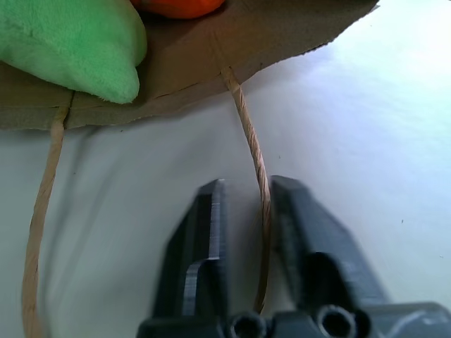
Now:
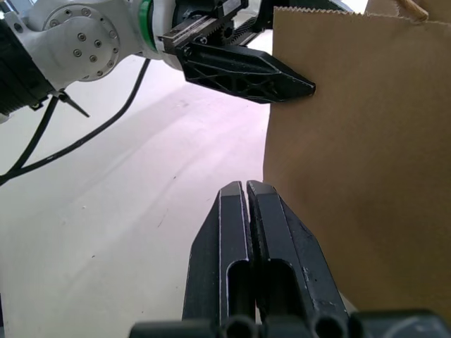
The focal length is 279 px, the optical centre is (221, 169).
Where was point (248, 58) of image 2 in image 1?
out of view
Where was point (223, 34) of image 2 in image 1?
out of view
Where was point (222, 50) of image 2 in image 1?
out of view
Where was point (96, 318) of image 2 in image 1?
out of view
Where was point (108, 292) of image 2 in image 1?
out of view
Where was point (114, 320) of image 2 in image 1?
out of view
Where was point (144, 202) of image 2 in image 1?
out of view
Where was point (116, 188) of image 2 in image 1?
out of view
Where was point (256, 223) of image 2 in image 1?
on the gripper
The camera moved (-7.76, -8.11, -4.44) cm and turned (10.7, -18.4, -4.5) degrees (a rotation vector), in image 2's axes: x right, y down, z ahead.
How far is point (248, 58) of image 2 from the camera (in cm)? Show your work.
Same point in image 1: out of view, so can't triangulate
Depth ≈ 13.8 cm
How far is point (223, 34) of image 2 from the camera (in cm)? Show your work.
Same point in image 1: out of view, so can't triangulate
Depth ≈ 16.5 cm
